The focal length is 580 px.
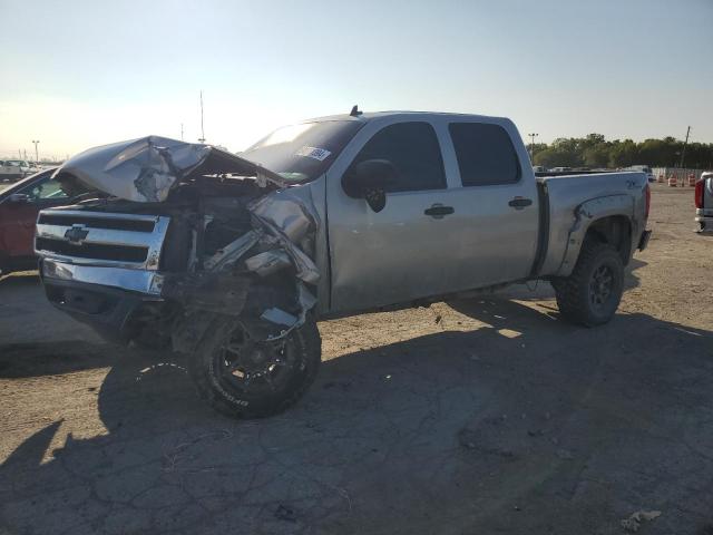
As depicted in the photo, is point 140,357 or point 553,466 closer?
point 553,466

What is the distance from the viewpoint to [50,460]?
3270mm

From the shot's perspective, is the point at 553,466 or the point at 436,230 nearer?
the point at 553,466

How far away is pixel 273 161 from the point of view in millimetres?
4703

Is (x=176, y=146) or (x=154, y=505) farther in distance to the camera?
(x=176, y=146)

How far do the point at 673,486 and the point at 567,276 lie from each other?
327cm

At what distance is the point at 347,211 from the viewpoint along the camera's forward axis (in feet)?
13.9

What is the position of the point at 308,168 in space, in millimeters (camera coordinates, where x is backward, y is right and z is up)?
(-4301, -360, 732)

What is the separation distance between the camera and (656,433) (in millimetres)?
3771

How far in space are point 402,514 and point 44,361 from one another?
361cm

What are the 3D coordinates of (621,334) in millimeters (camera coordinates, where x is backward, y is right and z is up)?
(-5961, 2721, -693)

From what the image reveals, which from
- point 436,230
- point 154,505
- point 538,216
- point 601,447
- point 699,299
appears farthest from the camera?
point 699,299

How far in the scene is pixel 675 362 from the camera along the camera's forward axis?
5.12 meters

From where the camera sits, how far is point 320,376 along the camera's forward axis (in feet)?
15.4

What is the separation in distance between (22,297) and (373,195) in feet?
18.0

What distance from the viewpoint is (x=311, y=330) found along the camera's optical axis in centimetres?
393

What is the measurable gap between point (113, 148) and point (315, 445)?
7.52 feet

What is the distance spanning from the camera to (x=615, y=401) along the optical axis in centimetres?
426

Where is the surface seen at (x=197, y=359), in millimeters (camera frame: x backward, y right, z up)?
(-3652, -1000, -579)

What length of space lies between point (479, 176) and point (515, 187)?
445mm

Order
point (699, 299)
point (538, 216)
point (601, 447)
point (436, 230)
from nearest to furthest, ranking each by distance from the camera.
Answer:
point (601, 447), point (436, 230), point (538, 216), point (699, 299)

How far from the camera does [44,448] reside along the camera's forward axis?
134 inches

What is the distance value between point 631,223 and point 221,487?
5426 millimetres
